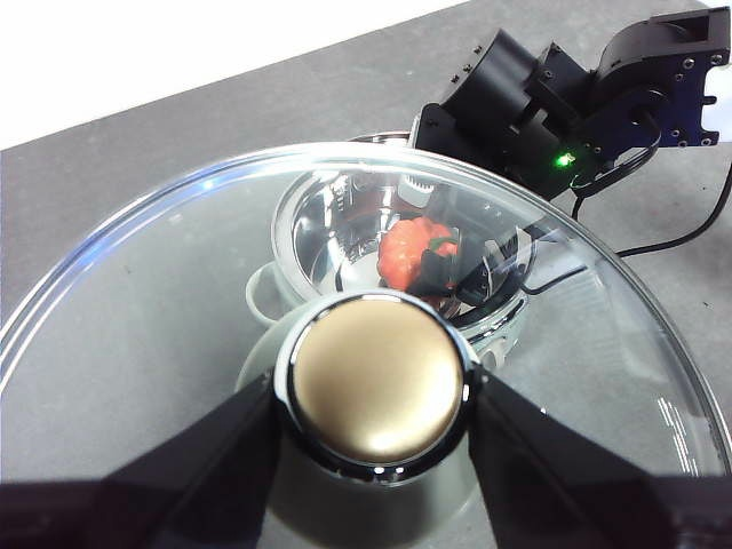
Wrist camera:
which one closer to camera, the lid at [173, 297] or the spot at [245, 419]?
spot at [245, 419]
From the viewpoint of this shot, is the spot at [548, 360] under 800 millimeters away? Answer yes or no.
yes
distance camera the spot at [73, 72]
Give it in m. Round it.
0.69
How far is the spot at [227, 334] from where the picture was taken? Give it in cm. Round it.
53
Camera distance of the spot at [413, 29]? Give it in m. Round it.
0.88
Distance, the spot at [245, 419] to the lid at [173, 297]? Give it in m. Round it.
0.43
